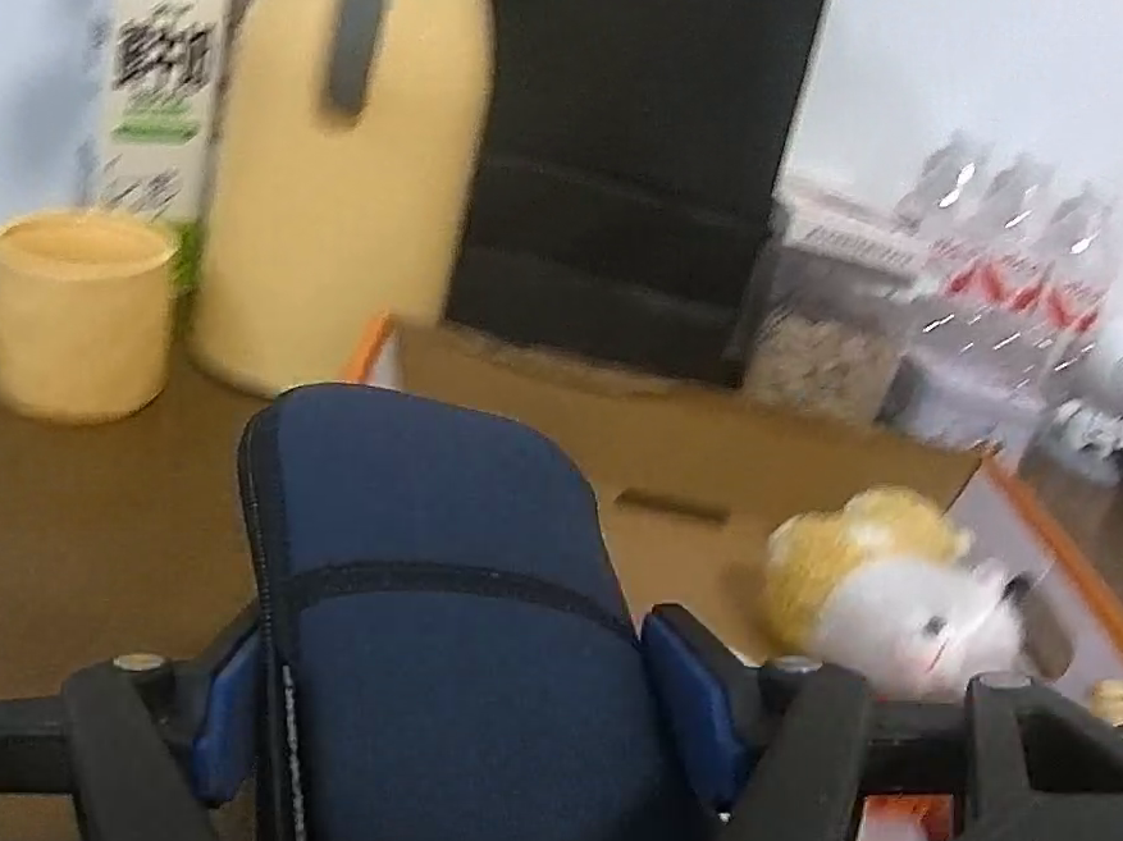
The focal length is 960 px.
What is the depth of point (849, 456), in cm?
45.8
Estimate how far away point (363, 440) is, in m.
0.149
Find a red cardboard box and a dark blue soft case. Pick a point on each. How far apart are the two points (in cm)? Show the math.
Red cardboard box: at (1042, 539), depth ≈ 38.6 cm
Dark blue soft case: at (439, 629), depth ≈ 12.4 cm
Offset in the image plane ≈ 27.4 cm
Depth offset = 38.6 − 12.4 = 26.2 cm
Straight-line distance = √(offset in the image plane² + depth offset²) = √(27.4² + 26.2²) = 37.9 cm
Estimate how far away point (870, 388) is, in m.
0.603
